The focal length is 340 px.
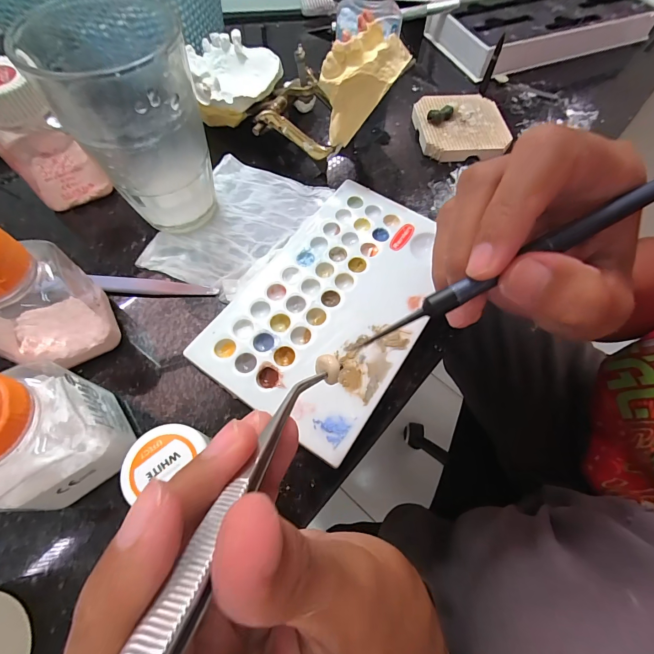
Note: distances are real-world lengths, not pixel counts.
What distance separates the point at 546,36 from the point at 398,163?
195 mm

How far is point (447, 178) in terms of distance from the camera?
0.247m

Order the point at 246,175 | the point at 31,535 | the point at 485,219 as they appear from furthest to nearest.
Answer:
1. the point at 246,175
2. the point at 31,535
3. the point at 485,219

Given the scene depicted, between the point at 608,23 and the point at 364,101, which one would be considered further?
the point at 608,23

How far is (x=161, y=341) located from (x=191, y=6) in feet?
0.799

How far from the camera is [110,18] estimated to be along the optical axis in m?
0.233

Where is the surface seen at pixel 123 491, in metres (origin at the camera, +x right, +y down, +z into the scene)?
(-0.075, 0.061, 0.127)

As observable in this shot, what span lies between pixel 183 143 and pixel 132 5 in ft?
0.447

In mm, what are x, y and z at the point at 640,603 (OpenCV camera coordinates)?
(101, 89, 106)

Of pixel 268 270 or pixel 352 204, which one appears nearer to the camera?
pixel 268 270

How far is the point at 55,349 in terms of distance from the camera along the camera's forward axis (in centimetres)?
17.2

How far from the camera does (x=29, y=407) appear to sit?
0.363 ft

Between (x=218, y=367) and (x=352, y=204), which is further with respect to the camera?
(x=352, y=204)

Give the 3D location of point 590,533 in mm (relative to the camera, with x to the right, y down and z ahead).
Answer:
(118, 92, 148)

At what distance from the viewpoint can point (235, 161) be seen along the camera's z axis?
0.242 meters

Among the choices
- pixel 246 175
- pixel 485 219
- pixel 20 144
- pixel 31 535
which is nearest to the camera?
pixel 485 219

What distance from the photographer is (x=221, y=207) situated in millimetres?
228

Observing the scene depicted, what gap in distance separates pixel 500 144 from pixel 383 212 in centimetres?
11.2

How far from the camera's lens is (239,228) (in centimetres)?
22.0

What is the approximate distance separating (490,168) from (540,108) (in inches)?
9.42

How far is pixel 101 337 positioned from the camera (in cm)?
17.1

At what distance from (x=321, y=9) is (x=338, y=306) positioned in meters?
0.343

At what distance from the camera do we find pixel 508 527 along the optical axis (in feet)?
0.612
